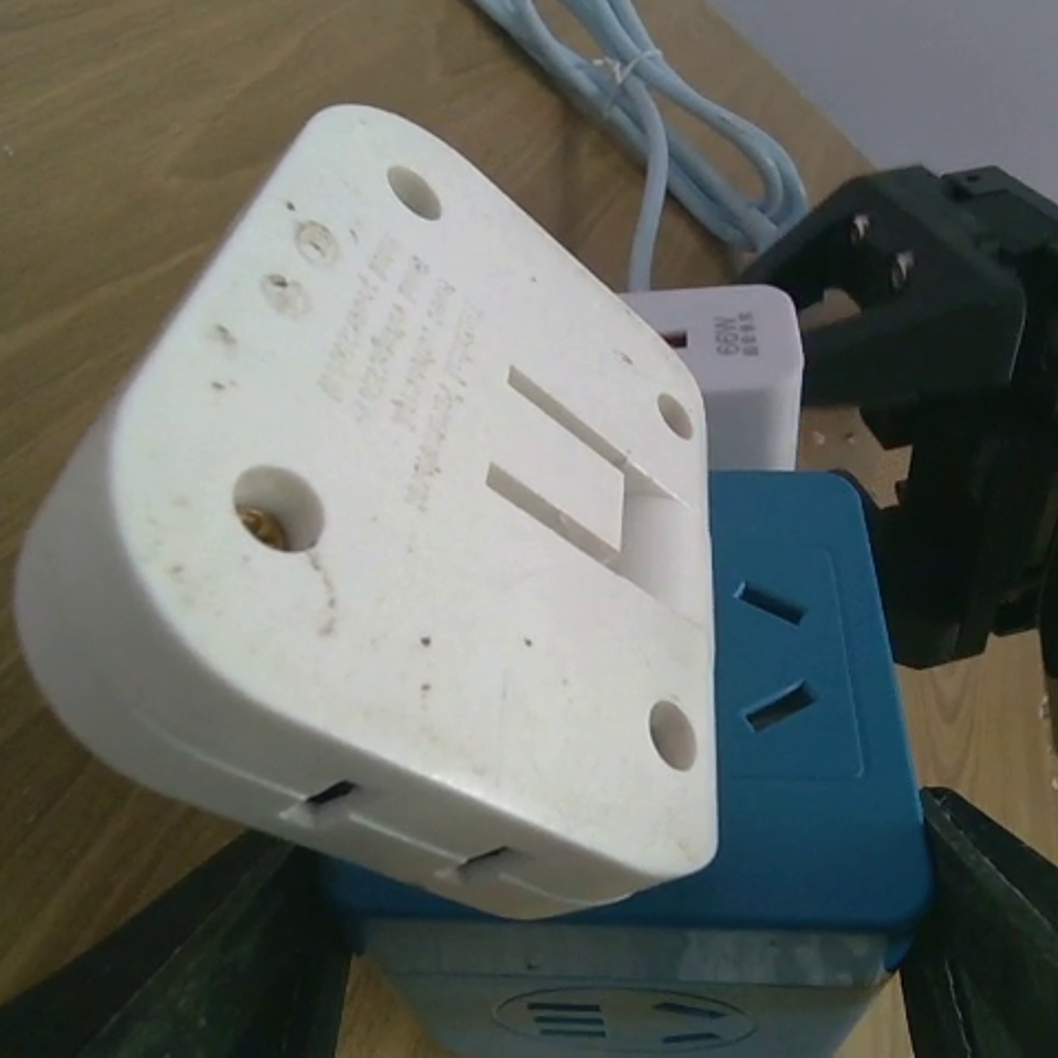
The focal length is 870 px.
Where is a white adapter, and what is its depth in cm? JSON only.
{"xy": [366, 571], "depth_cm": 5.6}
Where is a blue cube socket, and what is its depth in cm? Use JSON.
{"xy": [763, 953], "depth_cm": 7.8}
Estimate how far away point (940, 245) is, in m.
0.166
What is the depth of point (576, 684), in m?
0.066
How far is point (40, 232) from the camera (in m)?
0.178
